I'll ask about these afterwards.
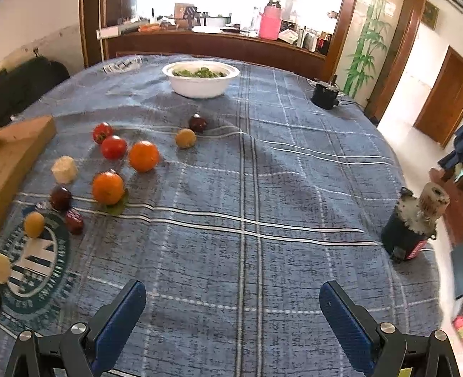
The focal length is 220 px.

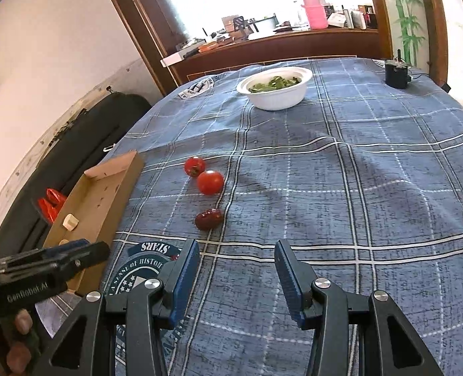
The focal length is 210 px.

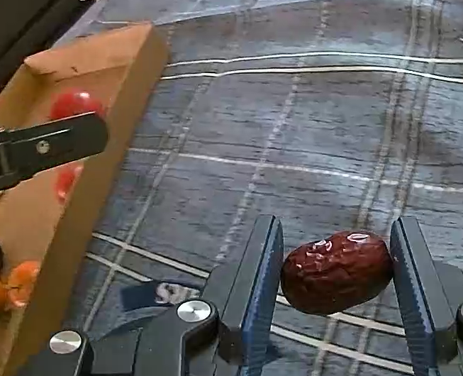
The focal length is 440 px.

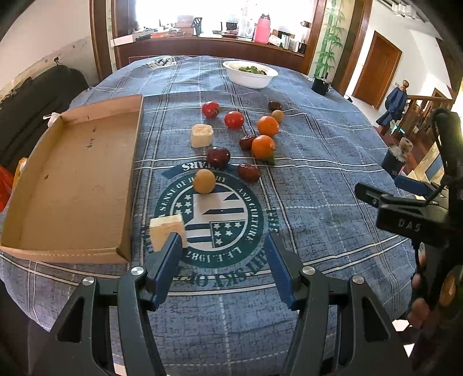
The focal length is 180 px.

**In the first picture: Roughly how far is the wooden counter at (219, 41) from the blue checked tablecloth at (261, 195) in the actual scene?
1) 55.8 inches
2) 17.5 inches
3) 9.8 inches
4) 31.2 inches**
4

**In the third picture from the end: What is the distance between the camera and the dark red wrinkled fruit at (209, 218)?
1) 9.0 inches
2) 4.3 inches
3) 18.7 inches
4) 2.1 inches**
1

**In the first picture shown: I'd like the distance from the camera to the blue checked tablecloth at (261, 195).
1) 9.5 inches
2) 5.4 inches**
1

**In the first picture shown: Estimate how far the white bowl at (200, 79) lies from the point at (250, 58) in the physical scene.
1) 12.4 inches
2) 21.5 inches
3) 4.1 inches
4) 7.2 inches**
2

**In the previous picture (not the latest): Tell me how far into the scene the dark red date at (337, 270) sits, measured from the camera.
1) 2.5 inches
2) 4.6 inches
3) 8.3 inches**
2

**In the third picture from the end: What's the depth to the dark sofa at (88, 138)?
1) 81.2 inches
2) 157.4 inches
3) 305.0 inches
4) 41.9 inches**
4

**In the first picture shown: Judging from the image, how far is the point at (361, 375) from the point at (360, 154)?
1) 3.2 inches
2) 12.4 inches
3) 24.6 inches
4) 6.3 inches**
2

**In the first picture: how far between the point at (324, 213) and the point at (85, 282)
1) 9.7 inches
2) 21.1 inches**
1

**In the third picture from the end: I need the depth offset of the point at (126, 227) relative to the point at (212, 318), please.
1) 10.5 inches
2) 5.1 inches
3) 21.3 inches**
2

